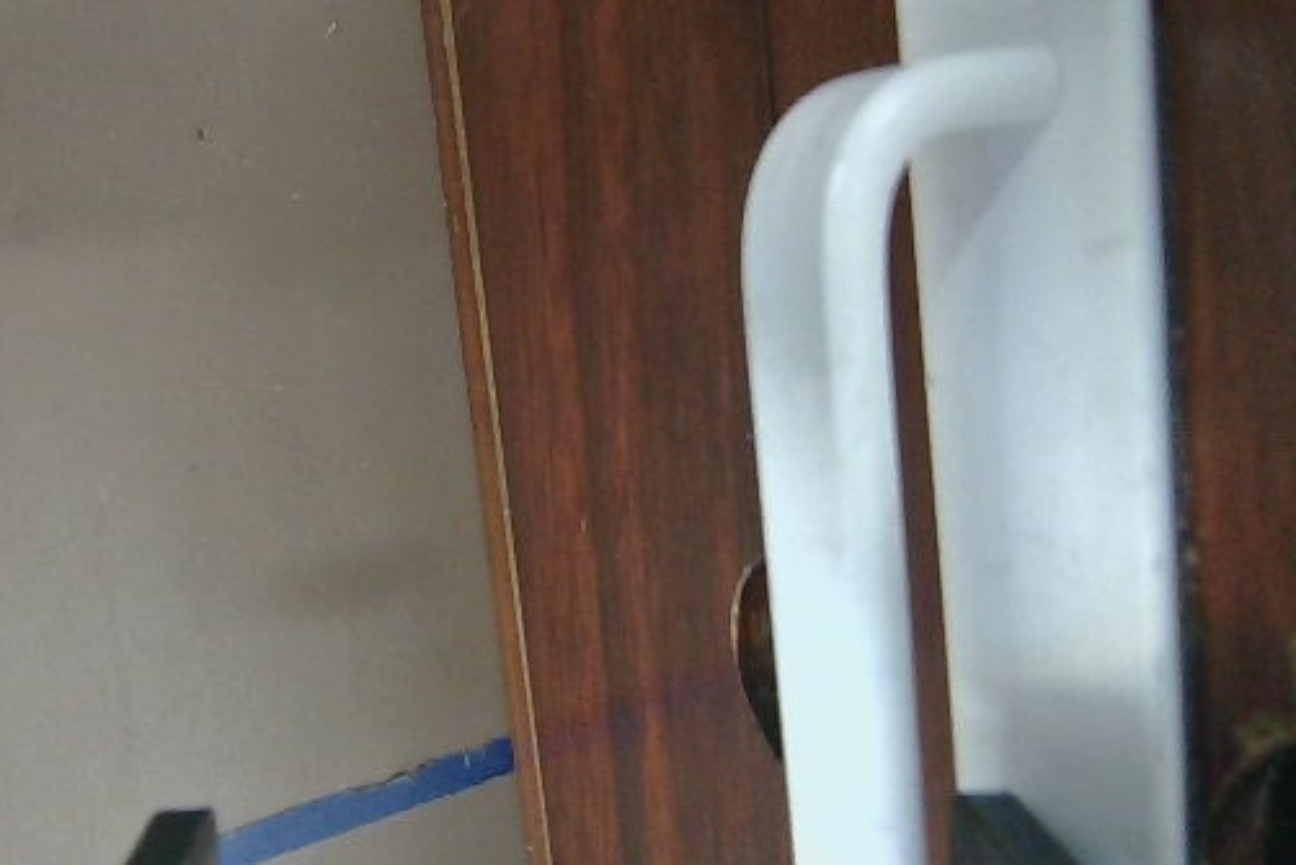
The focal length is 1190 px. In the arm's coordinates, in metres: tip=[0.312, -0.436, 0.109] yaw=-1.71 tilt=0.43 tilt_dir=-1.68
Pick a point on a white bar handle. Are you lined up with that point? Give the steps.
White bar handle: at (827, 530)
Where the gripper would land: (330, 601)
Offset right in the image ≈ 0.000 m
Offset up in the image ≈ 0.048 m
Image right, in the arm's axes = (cos(yaw), sin(yaw)) = (cos(-1.71), sin(-1.71)) = (-0.139, -0.990)
Image up, in the arm's axes = (-sin(yaw), cos(yaw)) = (0.990, -0.139)
Move = offset right × image right + offset up × image up = 0.000 × (-0.139, -0.990) + 0.048 × (0.990, -0.139) = (0.048, -0.007) m
Target = tip + move = (0.312, -0.436) + (0.048, -0.007) = (0.360, -0.443) m
Distance to move = √(0.048² + (-0.007)²) = 0.049 m
Lined up (within 0.02 m)? 0.049 ≥ 0.02, so no
